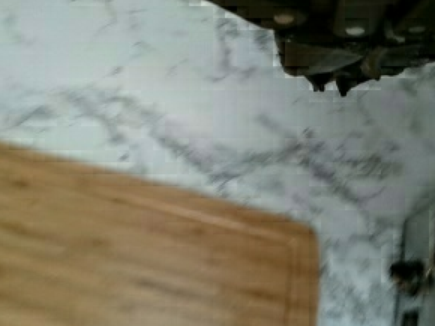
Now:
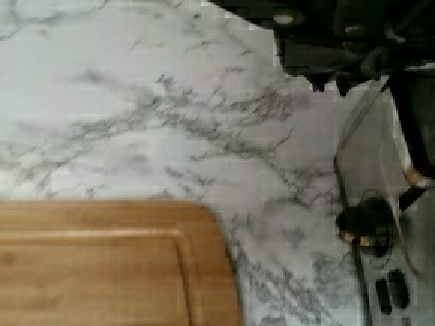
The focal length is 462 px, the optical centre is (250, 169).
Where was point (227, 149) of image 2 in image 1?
[335, 191]
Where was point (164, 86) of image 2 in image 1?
[305, 137]
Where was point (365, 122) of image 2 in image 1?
[428, 213]
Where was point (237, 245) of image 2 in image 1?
[326, 258]
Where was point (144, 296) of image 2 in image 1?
[266, 274]
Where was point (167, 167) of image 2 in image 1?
[295, 194]
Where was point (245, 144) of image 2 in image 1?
[348, 191]
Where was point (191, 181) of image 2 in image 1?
[307, 207]
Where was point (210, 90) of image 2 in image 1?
[335, 147]
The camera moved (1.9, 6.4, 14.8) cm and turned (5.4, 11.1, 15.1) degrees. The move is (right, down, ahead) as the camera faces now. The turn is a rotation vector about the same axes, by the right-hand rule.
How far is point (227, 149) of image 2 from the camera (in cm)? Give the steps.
Match in image 1: (335, 191)
Lens distortion: small
Corrected for the turn = (335, 191) rotated by (-5.4, -11.1, -15.1) degrees = (254, 223)
Parallax in y = 223 - 149 = 74 px
Pixels from centre = 223 - 169 = 54 px
Depth = (focal length * move down - pixels from centre * move ahead) / parallax = (462 * 6.4 - 54 * 14.8) / 74 = (2956.8 - 799.2) / 74 = 2157.6 / 74 = 29.2 cm
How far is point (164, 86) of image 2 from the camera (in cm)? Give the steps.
Match in image 1: (305, 137)
Lens distortion: small
Corrected for the turn = (305, 137) rotated by (-5.4, -11.1, -15.1) degrees = (212, 179)
Parallax in y = 179 - 86 = 93 px
Pixels from centre = 179 - 169 = 10 px
Depth = (focal length * move down - pixels from centre * move ahead) / parallax = (462 * 6.4 - 10 * 14.8) / 93 = (2956.8 - 148) / 93 = 2808.8 / 93 = 30.2 cm
